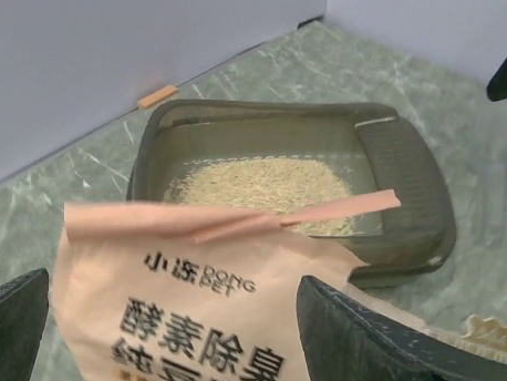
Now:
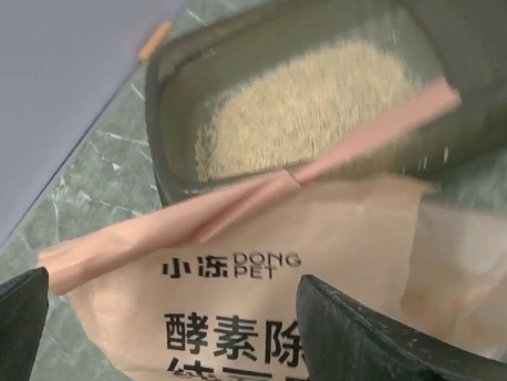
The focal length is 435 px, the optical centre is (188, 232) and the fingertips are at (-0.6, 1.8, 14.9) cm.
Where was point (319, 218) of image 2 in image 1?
[279, 260]
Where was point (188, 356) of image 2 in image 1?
[135, 339]
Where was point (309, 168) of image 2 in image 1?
[288, 218]
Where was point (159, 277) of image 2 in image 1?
[140, 264]
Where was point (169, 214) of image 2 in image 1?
[180, 210]
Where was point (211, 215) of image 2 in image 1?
[211, 223]
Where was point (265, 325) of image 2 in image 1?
[208, 331]
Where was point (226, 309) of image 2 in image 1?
[182, 309]
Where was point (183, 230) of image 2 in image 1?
[187, 226]
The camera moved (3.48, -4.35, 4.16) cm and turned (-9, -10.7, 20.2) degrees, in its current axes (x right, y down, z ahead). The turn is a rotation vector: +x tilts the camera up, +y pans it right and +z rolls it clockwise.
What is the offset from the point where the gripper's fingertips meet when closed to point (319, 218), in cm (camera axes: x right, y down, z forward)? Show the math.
In image 1: (279, 260)
Lens distortion: small
Corrected for the turn = (279, 260) rotated by (9, 10.7, -20.2) degrees = (360, 142)
Shift in y = 142 − 218 = -76 px
Pixels from centre = 142 − 232 = -90 px
Depth = (focal length × move down − pixels from centre × move ahead) / shift = (435 × (-4.35) − (-90) × 4.16) / (-76) = (-1892.25 − (-374.4)) / (-76) = -1517.85 / (-76) = 20.0 cm
Right of the camera = (x − centre x) × depth / focal length = (319 − 188) × 20.0 / 435 = 6.0 cm
Down from the camera = (y − centre y) × depth / focal length = (218 − 232) × 20.0 / 435 = -0.6 cm
From the fingertips = (right, down, depth) − fingertips = (6.0, -0.6, 20.0) − (-0.6, 1.8, 14.9) = (6.6, -2.4, 5.1) cm
Between the fingers? no
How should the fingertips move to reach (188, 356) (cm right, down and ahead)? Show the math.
In image 1: (135, 339)
Lens distortion: small
Corrected for the turn = (135, 339) rotated by (9, 10.7, -20.2) degrees = (243, 267)
Shift in y = 267 − 356 = -89 px
Pixels from centre = 267 − 232 = 35 px
Depth = (focal length × move down − pixels from centre × move ahead) / shift = (435 × (-4.35) − 35 × 4.16) / (-89) = (-1892.25 − 145.6) / (-89) = -2037.85 / (-89) = 22.9 cm
Right of the camera = (x − centre x) × depth / focal length = (188 − 188) × 22.9 / 435 = 0.0 cm
Down from the camera = (y − centre y) × depth / focal length = (356 − 232) × 22.9 / 435 = 6.5 cm
From the fingertips = (right, down, depth) − fingertips = (0.0, 6.5, 22.9) − (-0.6, 1.8, 14.9) = (0.6, 4.7, 8.0) cm
Between the fingers? no
